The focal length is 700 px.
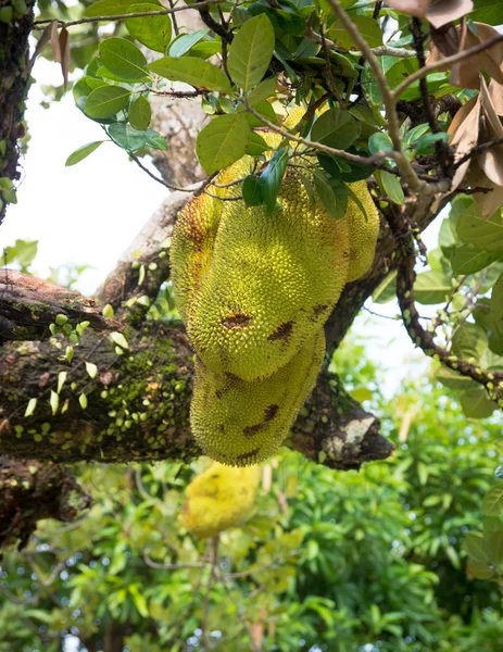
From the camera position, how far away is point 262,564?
269 cm

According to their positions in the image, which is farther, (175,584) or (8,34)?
(175,584)

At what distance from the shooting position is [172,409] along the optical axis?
4.22 ft

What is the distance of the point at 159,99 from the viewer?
6.07ft

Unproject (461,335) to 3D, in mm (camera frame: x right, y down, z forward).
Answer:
(450, 20, 1496)

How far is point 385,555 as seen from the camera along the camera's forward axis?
4.02 metres

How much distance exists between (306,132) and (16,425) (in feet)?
2.36

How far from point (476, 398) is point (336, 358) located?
230 centimetres

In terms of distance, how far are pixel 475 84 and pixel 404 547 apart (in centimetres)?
418

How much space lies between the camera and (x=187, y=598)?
355 cm

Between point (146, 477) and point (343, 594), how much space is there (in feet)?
4.65

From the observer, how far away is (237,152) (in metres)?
0.74

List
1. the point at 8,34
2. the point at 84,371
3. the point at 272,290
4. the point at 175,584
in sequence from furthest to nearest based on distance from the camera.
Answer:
the point at 175,584
the point at 84,371
the point at 272,290
the point at 8,34

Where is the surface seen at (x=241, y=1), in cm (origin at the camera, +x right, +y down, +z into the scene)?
(-1, -38, 82)

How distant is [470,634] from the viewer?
13.6ft

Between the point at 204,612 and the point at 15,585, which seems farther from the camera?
the point at 15,585

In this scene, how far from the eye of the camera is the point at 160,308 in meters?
1.43

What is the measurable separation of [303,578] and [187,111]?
289cm

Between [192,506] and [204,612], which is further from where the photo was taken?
[204,612]

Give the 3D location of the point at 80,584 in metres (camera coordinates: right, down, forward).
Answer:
(-0.88, 1.34, 3.61)

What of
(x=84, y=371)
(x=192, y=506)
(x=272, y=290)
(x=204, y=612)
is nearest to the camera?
(x=272, y=290)

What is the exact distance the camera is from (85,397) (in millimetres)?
1196

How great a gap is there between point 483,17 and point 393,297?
0.91m
